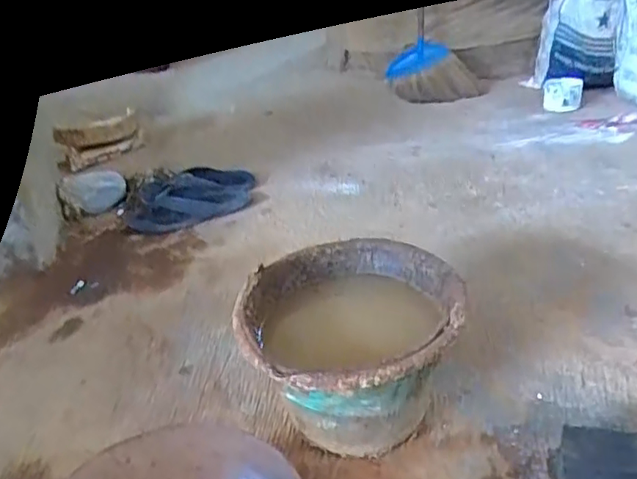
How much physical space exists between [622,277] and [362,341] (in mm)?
449

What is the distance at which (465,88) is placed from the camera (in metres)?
2.105

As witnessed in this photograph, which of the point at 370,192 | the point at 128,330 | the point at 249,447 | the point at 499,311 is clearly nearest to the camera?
the point at 249,447

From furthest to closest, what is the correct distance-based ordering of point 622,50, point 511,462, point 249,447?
1. point 622,50
2. point 511,462
3. point 249,447

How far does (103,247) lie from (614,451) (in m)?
0.994

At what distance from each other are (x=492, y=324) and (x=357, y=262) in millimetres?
223

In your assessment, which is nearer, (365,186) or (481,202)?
(481,202)

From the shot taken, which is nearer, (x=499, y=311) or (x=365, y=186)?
(x=499, y=311)

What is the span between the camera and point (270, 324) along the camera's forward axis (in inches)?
26.96

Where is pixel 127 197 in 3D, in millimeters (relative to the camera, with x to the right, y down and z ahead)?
(-443, -96, 1345)

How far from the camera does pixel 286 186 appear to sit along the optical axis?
1369 millimetres

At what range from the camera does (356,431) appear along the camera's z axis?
61.9 centimetres

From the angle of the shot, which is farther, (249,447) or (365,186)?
(365,186)

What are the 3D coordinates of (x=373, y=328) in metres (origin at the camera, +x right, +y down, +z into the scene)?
(0.065, 0.107, 0.694)

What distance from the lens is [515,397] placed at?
0.699 m

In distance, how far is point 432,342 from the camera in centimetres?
56.5

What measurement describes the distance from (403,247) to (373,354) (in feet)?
0.463

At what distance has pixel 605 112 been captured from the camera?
1.501 m

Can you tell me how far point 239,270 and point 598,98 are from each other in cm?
113.7

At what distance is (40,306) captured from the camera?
101.6 centimetres

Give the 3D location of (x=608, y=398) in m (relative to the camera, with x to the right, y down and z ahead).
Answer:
(0.345, 0.189, 0.689)

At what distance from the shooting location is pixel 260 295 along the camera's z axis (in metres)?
0.702

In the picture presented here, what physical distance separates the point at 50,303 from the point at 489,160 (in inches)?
38.49
